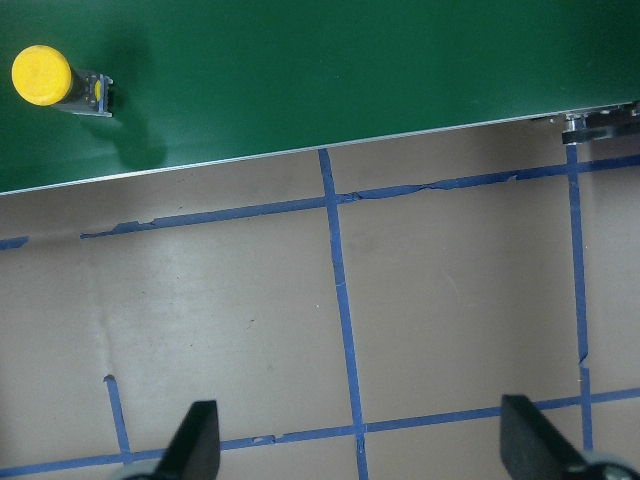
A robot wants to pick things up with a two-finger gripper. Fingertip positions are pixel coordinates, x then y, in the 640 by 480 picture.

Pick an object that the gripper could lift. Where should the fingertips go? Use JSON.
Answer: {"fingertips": [[9, 84], [117, 86]]}

